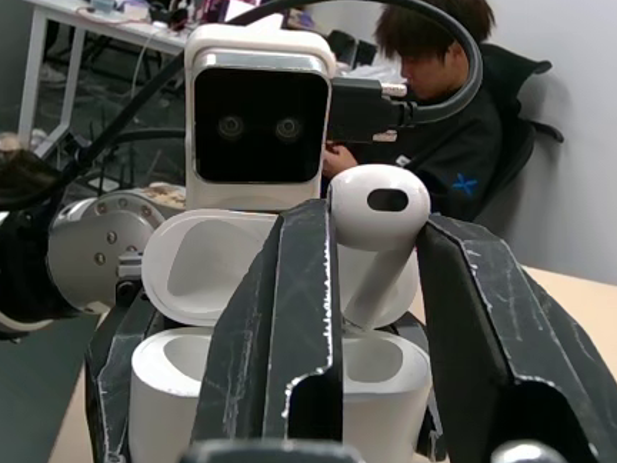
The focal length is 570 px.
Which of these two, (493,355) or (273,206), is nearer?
(493,355)

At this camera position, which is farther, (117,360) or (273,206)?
(273,206)

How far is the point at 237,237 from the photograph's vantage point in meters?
0.147

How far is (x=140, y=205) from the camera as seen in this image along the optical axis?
259 mm

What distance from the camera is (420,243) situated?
0.098 metres

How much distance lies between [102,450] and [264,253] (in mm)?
54

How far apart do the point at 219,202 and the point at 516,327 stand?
0.123 m

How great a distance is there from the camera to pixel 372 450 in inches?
4.18

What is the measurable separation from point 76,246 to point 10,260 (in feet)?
0.158

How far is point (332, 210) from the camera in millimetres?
98

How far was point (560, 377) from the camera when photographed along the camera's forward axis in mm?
61

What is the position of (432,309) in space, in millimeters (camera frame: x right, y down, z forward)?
(20, 12, 89)

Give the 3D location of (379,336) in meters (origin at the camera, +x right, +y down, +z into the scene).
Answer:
(0.015, 0.022, 0.123)

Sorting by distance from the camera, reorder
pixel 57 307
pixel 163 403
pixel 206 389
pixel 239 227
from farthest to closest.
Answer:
pixel 57 307
pixel 239 227
pixel 163 403
pixel 206 389

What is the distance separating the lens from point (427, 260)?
93 mm

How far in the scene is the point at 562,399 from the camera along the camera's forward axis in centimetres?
6.0
